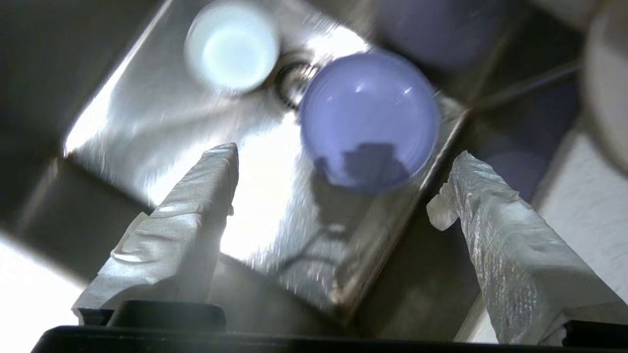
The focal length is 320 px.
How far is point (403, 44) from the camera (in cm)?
44.1
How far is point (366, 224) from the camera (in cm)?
46.3
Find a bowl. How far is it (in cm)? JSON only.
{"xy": [231, 46], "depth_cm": 42.2}
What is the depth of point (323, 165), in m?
0.45
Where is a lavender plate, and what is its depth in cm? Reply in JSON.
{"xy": [368, 108], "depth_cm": 46.6}
